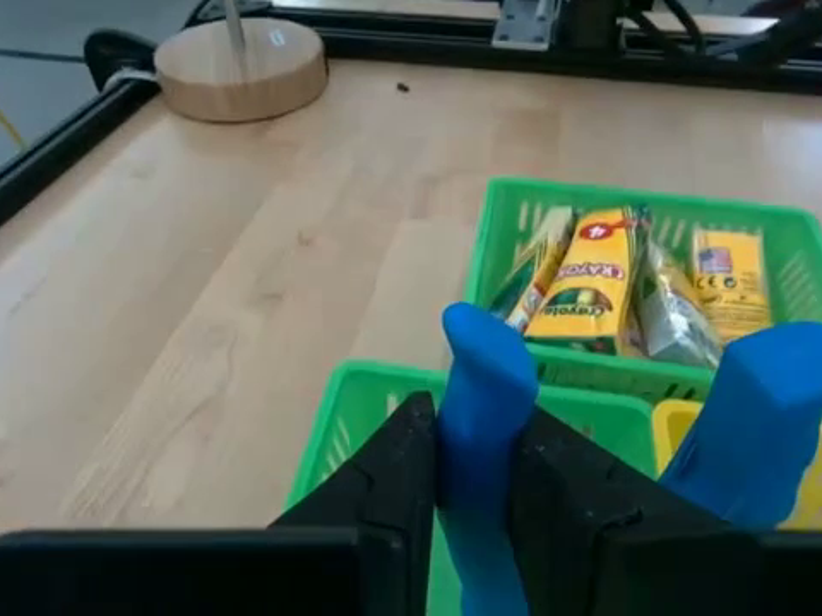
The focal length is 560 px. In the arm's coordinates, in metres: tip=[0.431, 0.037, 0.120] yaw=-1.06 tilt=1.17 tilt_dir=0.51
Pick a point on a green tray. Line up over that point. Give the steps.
Green tray: at (809, 291)
Where the gripper would land: (460, 411)
Offset right in the picture ≈ 0.162 m
Offset up in the picture ≈ 0.115 m
Picture right, in the arm's axes = (cos(yaw), sin(yaw)) = (cos(-1.06), sin(-1.06)) = (0.489, -0.872)
Picture up, in the arm's axes = (-sin(yaw), cos(yaw)) = (0.872, 0.489)
Move = offset right · picture right + offset up · picture up = 0.162 · (0.489, -0.872) + 0.115 · (0.872, 0.489) = (0.179, -0.085) m
Target = tip + move = (0.431, 0.037) + (0.179, -0.085) = (0.610, -0.048) m
Distance to move = √(0.179² + (-0.085)²) = 0.198 m
Lined up before moving (within 0.02 m)? 0.198 ≥ 0.02, so no
